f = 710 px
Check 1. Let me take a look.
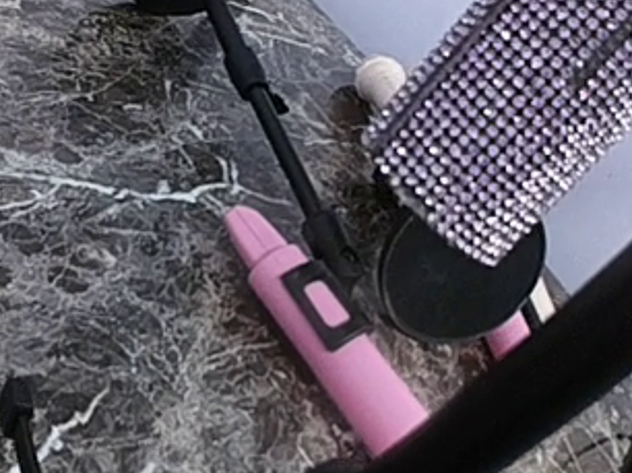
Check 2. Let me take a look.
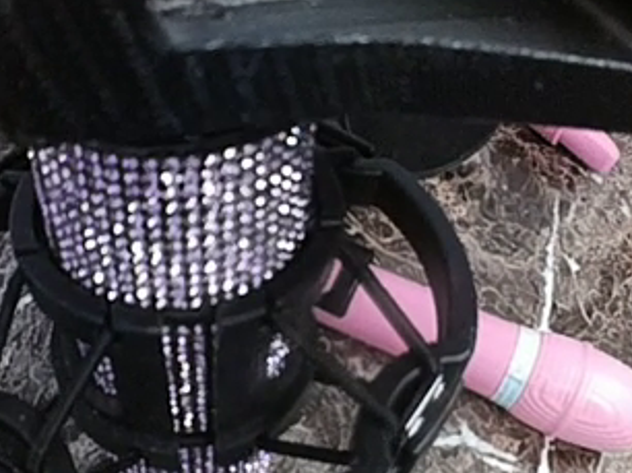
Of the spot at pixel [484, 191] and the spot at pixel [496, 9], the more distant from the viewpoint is the spot at pixel [484, 191].
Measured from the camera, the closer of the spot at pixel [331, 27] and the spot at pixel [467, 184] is the spot at pixel [331, 27].
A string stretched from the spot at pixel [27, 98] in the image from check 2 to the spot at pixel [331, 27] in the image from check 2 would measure 1 inch.
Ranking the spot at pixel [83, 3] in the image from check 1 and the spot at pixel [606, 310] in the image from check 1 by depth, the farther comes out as the spot at pixel [83, 3] in the image from check 1.
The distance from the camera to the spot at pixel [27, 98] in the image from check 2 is 2 inches.
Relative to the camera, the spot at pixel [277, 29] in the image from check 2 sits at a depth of 2 inches.
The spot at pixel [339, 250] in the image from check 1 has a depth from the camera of 15 inches.
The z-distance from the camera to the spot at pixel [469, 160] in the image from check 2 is 16 inches.
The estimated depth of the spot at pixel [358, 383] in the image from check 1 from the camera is 13 inches.
